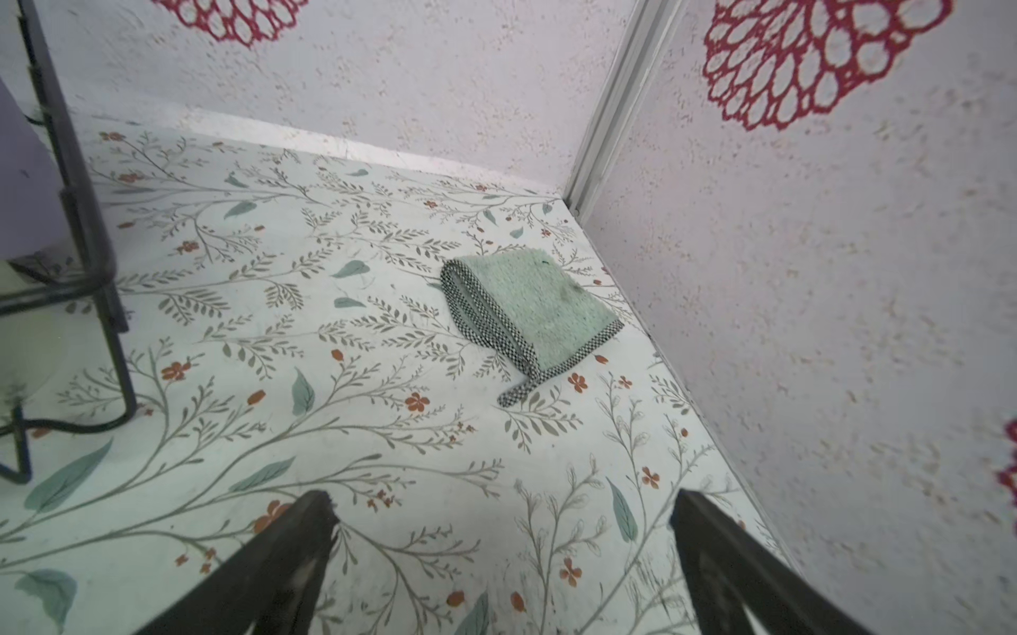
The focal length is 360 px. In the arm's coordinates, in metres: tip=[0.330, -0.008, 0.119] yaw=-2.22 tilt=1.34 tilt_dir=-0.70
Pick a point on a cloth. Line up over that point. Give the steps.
Cloth: pixel (534, 314)
Where the gripper would land: (448, 616)
Offset right in the picture ≈ 0.050 m
Offset up in the picture ≈ 0.191 m
Picture right, in the arm's axes = (cos(yaw), sin(yaw)) = (cos(-2.22), sin(-2.22)) = (-0.605, -0.797)
Picture up, in the arm's axes = (-sin(yaw), cos(yaw)) = (0.797, -0.605)
Move = offset right · picture right + offset up · picture up = 0.050 · (-0.605, -0.797) + 0.191 · (0.797, -0.605) = (0.122, -0.155) m
Goal = tip + move = (0.330, -0.008) + (0.122, -0.155) = (0.452, -0.163) m
Length of the move = √(0.122² + (-0.155)²) = 0.197 m
Lined up before moving (within 0.02 m)? 0.197 ≥ 0.02, so no
